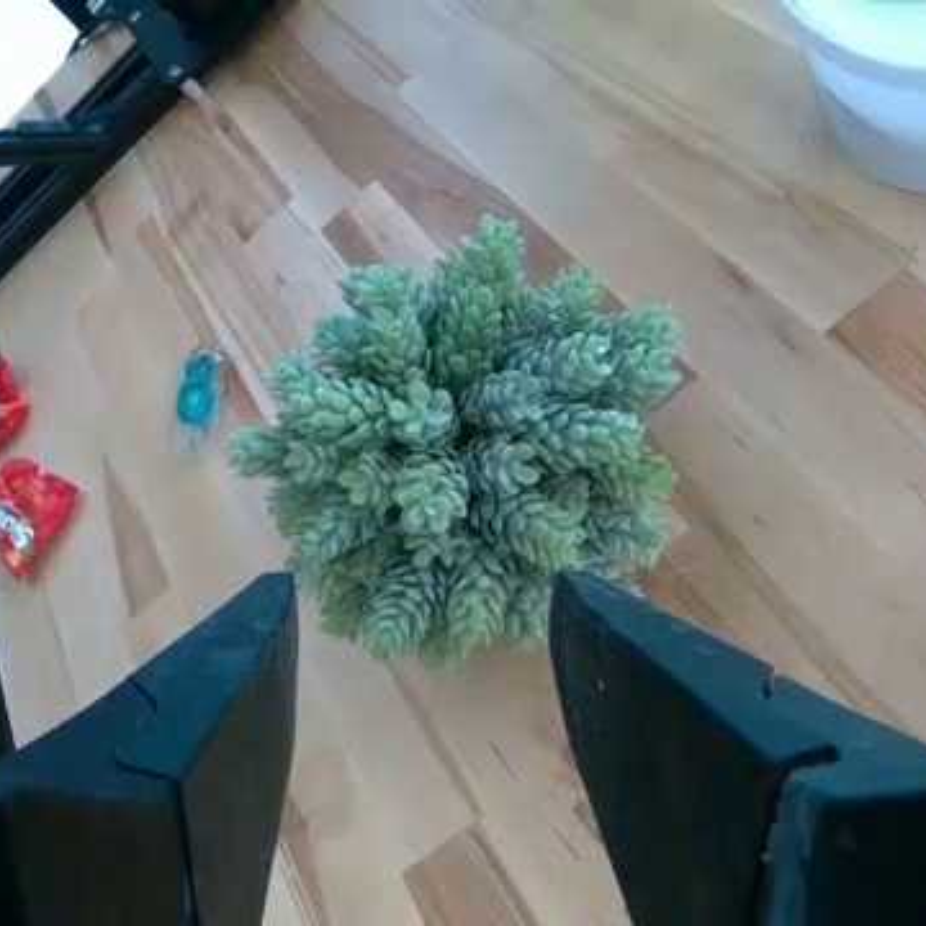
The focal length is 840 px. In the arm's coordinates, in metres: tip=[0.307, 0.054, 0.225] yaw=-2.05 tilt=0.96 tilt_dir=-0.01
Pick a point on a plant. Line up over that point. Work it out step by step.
Plant: pixel (472, 477)
Where the gripper would land: (750, 773)
Offset right in the image ~ -0.044 m
Offset up in the image ~ 0.076 m
Image right, in the arm's axes = (cos(yaw), sin(yaw)) = (cos(-2.05), sin(-2.05)) = (-0.461, -0.887)
Image up, in the arm's axes = (-sin(yaw), cos(yaw)) = (0.887, -0.461)
Move = offset right * image right + offset up * image up = -0.044 * (-0.461, -0.887) + 0.076 * (0.887, -0.461) = (0.088, 0.004) m
Goal = tip + move = (0.307, 0.054) + (0.088, 0.004) = (0.395, 0.058) m
Length of the move = sqrt(0.088**2 + 0.004**2) = 0.088 m
Lined up already (within 0.02 m)? 0.088 >= 0.02, so no
